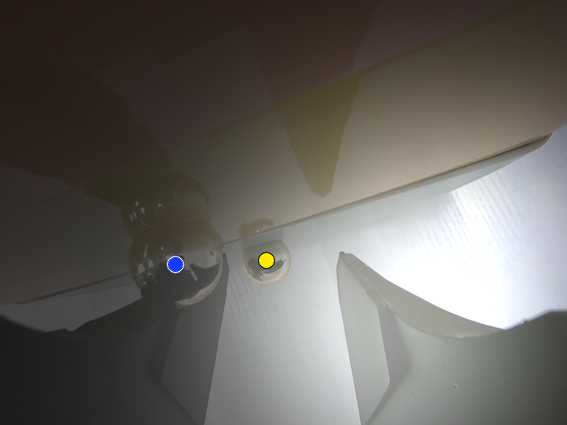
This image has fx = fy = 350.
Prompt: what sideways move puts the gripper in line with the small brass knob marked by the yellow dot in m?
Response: left: 0.006 metres

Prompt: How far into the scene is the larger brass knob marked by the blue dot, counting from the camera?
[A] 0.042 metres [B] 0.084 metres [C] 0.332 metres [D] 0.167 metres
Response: [B] 0.084 metres

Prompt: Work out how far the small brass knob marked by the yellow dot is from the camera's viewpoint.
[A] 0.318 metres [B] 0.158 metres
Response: [B] 0.158 metres

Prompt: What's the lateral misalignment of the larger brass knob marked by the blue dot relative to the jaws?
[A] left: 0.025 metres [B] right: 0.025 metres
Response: [A] left: 0.025 metres

